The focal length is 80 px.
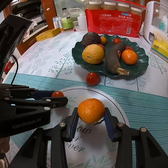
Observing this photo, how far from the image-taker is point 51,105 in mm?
107

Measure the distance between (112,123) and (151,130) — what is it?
0.361ft

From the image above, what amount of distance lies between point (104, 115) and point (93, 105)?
0.079 feet

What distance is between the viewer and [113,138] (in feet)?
0.20

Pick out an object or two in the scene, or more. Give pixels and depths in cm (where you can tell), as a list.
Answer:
- white appliance (165,22)
- avocado (91,38): 21.4 cm
- yellow tissue pack (163,50)
- yellow box (48,34): 43.9 cm
- blackened banana (113,58): 16.3 cm
- dark green wavy plate (141,64): 16.8 cm

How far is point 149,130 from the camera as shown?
9.2 cm

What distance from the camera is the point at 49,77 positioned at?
0.694 feet

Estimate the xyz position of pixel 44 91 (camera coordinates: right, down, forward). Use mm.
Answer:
(-77, 14, 141)

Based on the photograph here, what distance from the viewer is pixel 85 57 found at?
19.1 cm

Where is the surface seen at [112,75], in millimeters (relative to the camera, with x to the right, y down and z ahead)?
(56, -18, 151)

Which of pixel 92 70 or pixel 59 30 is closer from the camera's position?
pixel 92 70

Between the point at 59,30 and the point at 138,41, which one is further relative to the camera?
the point at 59,30

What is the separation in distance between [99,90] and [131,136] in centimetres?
11.6

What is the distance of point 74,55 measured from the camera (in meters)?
0.21

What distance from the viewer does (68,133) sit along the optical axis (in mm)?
68

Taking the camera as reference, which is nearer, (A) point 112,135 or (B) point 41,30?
(A) point 112,135

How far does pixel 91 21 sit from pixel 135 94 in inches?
14.82

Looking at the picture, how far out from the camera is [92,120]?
0.311 feet
